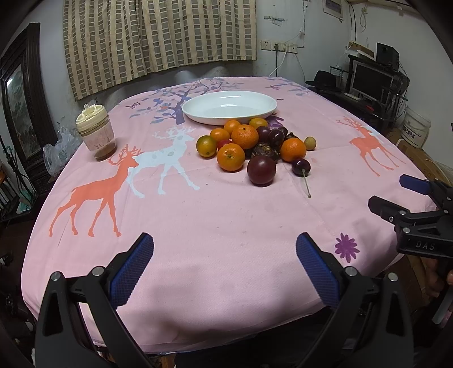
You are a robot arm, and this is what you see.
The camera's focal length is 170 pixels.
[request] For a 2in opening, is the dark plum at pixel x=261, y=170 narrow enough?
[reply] yes
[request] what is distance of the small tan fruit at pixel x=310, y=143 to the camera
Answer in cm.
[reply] 29.8
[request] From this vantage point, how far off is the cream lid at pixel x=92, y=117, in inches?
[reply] 10.5
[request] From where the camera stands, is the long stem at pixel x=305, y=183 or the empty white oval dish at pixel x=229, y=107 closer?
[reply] long stem
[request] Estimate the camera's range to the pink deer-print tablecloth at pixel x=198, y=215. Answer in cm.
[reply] 21.2
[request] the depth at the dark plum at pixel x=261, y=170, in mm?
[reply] 229
